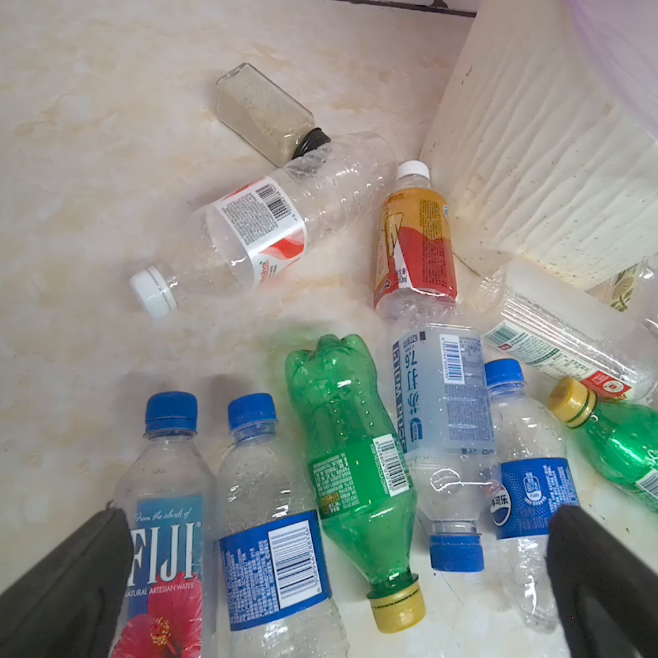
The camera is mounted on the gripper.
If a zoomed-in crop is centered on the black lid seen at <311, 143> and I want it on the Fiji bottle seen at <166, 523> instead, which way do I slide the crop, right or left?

Left

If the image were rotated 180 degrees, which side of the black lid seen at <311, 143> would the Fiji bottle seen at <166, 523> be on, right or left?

Right

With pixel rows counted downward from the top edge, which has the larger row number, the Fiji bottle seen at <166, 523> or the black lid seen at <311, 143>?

The Fiji bottle

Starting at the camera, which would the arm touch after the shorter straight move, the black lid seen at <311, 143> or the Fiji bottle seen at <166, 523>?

The Fiji bottle

